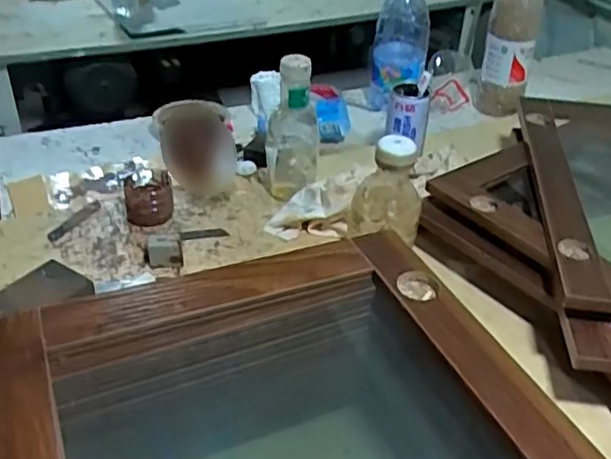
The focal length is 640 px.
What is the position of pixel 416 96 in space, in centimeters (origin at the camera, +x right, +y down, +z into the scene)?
(16.3, -19.6, 93.7)

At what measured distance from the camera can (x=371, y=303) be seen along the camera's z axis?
20.99 inches

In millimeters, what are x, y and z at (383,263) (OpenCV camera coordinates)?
(65, 28, 523)

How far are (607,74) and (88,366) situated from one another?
1.280 metres

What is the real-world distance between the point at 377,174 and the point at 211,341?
262mm

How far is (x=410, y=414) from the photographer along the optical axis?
0.533 meters

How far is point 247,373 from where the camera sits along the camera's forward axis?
1.653 ft

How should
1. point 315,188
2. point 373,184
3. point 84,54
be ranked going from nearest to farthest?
1. point 373,184
2. point 315,188
3. point 84,54

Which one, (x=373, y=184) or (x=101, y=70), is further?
(x=101, y=70)

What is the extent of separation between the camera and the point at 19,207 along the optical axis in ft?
3.027

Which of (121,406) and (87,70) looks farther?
(87,70)

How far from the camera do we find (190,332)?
0.470 metres

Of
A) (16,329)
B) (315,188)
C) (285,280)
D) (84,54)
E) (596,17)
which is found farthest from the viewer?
(596,17)

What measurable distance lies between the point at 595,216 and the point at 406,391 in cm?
50.6

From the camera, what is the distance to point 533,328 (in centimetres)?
70.0

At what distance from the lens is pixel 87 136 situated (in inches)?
41.23

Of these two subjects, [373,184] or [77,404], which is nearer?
[77,404]

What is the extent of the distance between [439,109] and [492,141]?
0.475ft

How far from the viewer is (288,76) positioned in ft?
2.521

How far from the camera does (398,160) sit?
0.613m

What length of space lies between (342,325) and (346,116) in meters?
0.581

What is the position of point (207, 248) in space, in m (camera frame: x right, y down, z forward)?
(-0.124, 0.024, 0.808)

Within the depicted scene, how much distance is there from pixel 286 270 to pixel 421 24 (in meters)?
0.746
